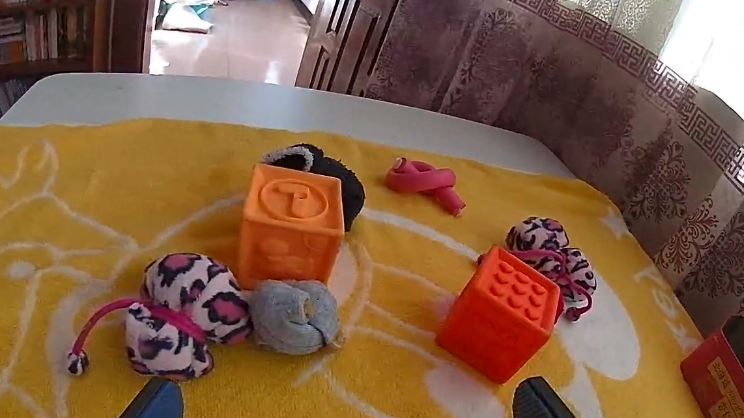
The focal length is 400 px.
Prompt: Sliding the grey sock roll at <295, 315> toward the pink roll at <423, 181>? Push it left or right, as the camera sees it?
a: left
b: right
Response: b

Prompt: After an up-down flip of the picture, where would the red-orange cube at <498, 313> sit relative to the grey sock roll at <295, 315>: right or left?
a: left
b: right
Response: b

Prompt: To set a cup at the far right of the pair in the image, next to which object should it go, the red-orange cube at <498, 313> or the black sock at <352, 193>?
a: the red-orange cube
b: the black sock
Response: a

